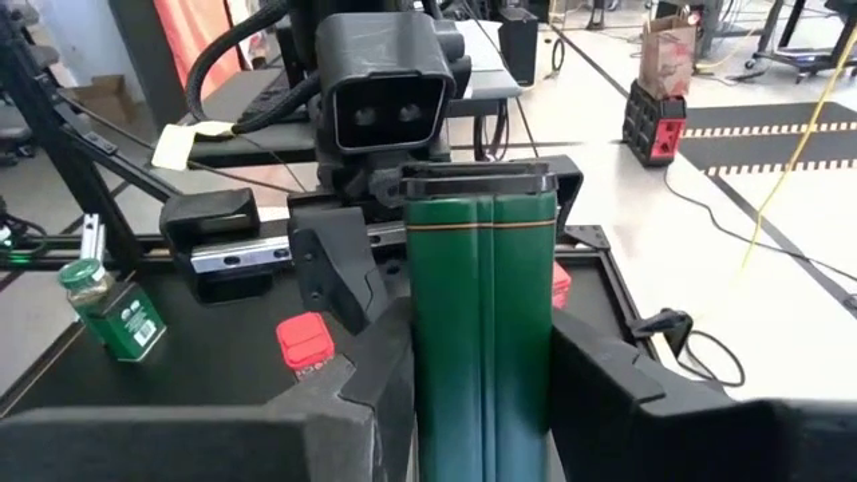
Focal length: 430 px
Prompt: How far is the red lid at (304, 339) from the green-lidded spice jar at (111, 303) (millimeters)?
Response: 253

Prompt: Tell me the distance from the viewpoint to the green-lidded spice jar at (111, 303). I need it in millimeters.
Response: 502

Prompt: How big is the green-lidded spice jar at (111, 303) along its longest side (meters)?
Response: 0.13

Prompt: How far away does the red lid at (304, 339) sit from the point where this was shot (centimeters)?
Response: 45

